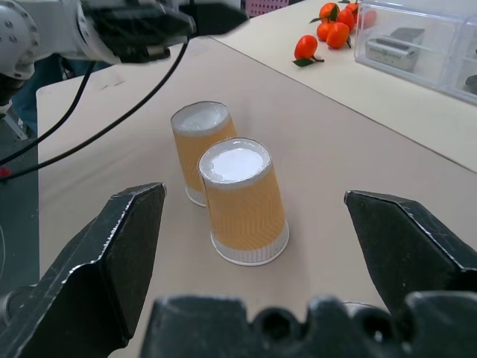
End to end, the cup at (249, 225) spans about 0.102 m.
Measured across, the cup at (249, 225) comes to 0.055 m.
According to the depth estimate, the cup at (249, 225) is 0.213 m from the camera.
